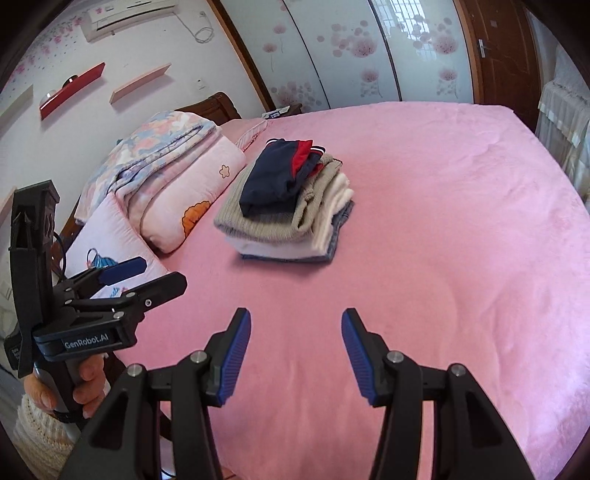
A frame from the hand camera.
Need depth of point (484, 311) from the camera. [millimetres]
296

Find the distance between point (484, 311) and point (392, 82). [millimetres]
1968

From point (250, 73), how far is point (392, 382) in millimetres?
2603

Of point (244, 432) and point (250, 73), which lies nearer to the camera?
point (244, 432)

Point (234, 220): more than 200 millimeters from the lens or not?
Yes

What's the depth to point (392, 382) in millimetres?
68

Which is further into the scene, point (234, 431) or point (392, 82)?
point (392, 82)

Can you measure point (244, 432) to point (234, 431) in millimetres?
23

